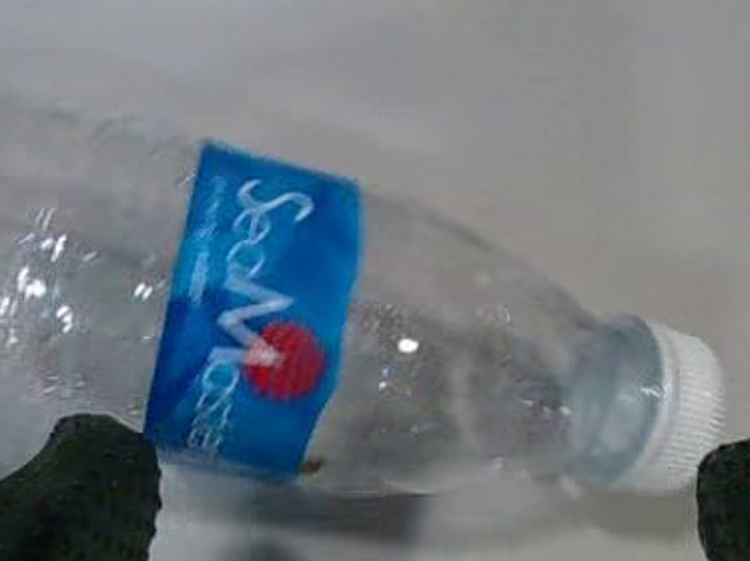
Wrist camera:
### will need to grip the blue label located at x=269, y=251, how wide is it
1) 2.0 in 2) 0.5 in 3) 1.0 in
3) 1.0 in

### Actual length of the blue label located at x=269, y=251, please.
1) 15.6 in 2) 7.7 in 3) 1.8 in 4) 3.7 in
3) 1.8 in

